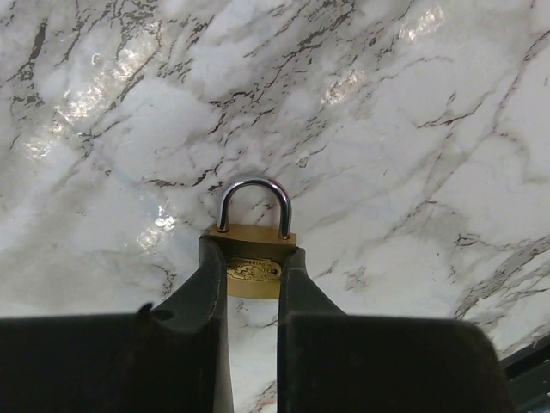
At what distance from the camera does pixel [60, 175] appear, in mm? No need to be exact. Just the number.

126

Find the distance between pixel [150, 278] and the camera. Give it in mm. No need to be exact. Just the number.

155

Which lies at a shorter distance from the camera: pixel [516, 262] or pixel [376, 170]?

pixel [376, 170]

